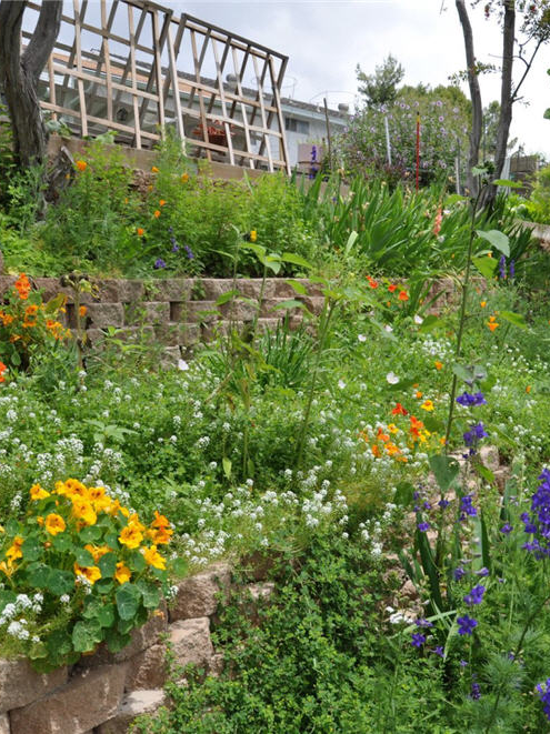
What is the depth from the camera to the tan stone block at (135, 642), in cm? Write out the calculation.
Edge pixels: (84, 665), (165, 613)
True size parallel to the image plane: about 28.5 cm
Size in pixels = sqrt((165 - 84)^2 + (665 - 613)^2) = 96 px
Focal length: about 770 px
Depth = focal length * true size / size in pixels = 770 * 28.5 / 96 = 228.6 cm
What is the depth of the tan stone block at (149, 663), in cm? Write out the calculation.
Edge pixels: (154, 644), (153, 688)
True size parallel to the image plane: about 13.5 cm
Size in pixels = sqrt((154 - 153)^2 + (688 - 644)^2) = 44 px
Depth = focal length * true size / size in pixels = 770 * 13.5 / 44 = 236.2 cm
